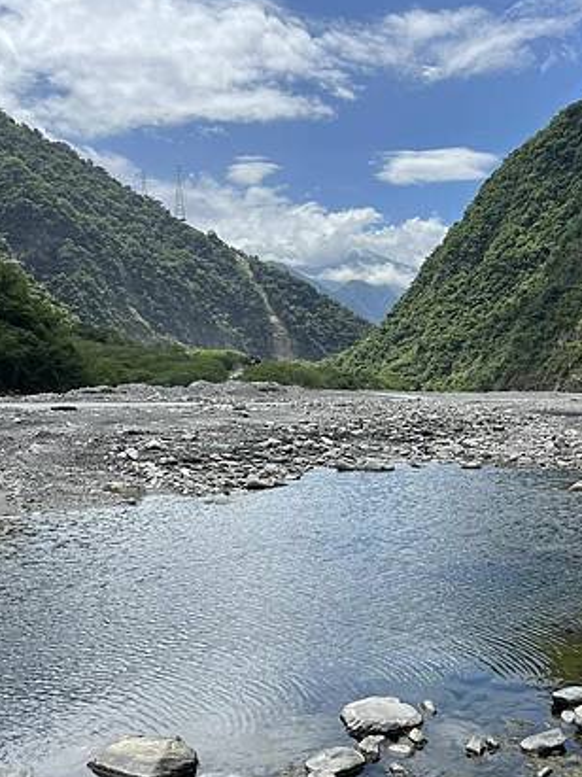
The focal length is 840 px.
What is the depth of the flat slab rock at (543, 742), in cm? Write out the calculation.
Opposite edges: (522, 750), (566, 736)
Real size ≈ 38.9 cm
Size in the image = sqrt((566 - 522)^2 + (750 - 736)^2) = 46 px
Distance = focal length * real size / size in the image = 840 * 38.9 / 46 = 710.3 cm
